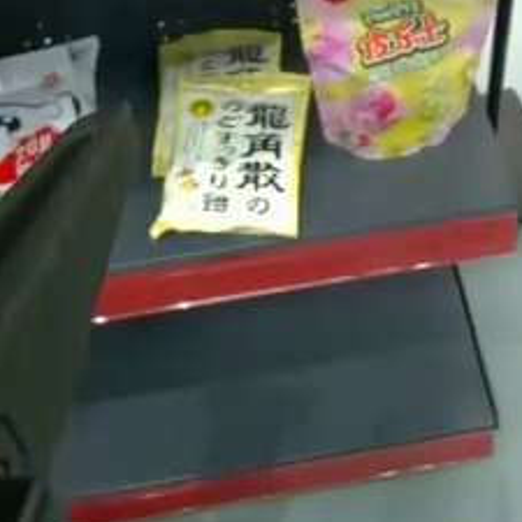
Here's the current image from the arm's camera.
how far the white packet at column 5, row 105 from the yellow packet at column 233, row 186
0.239 m

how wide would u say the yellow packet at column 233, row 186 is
0.118 m

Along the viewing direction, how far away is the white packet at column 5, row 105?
0.730 m

